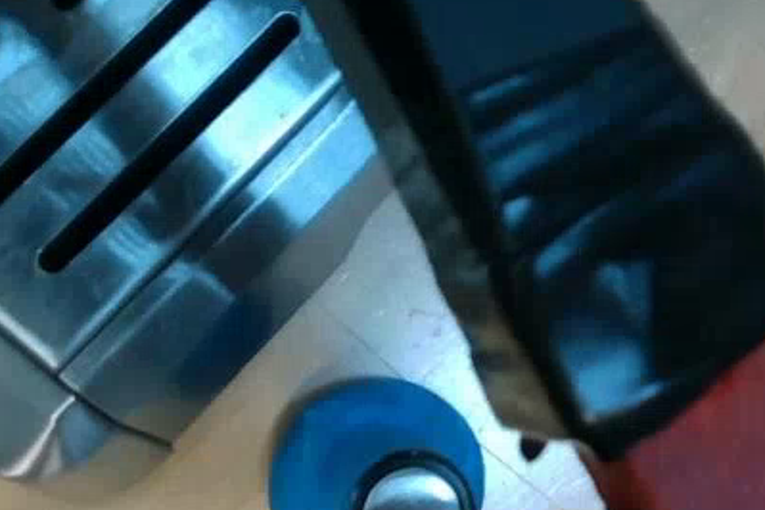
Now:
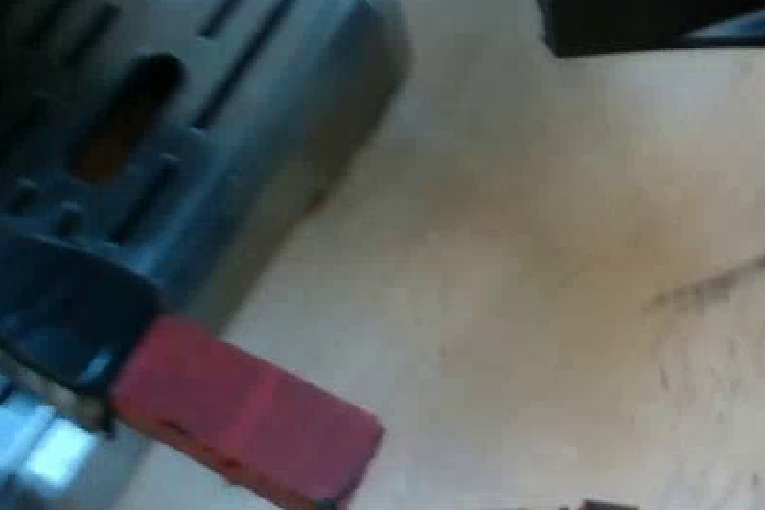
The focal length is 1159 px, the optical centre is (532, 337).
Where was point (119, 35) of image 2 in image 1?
out of view
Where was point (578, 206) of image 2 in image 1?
out of view
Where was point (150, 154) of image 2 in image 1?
out of view
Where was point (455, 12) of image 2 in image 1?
out of view
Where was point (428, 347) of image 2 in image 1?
out of view
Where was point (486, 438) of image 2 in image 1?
out of view
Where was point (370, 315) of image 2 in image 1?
out of view
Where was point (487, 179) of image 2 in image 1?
out of view
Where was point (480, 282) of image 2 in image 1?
out of view
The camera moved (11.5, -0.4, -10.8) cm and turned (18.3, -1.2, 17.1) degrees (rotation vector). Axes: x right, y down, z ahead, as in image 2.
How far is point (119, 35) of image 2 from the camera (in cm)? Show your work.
In image 1: out of view, so can't triangulate
Depth by eye ~ 39.1 cm
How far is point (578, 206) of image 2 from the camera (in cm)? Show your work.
In image 1: out of view, so can't triangulate
Depth by eye ~ 46.2 cm
